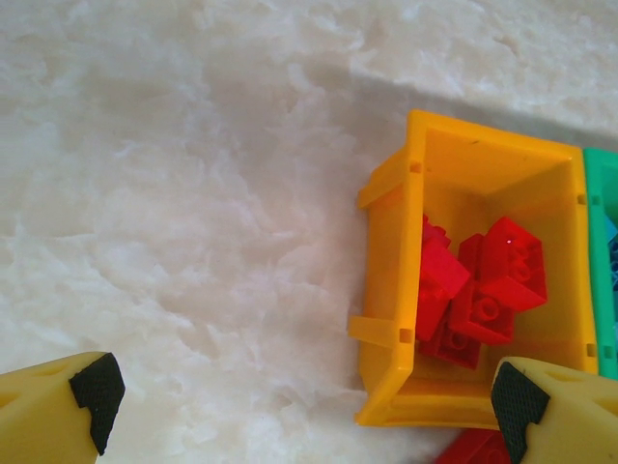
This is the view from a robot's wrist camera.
the red lego at x=512, y=275, width
[centimetres]
Answer:
3.9
Please compare the red lego at x=512, y=275 and the orange bin and say which is nearer to the camera.
Answer:
red lego
What is the longest measurement of the red lego at x=512, y=275? [centimetres]
Answer:
5.7
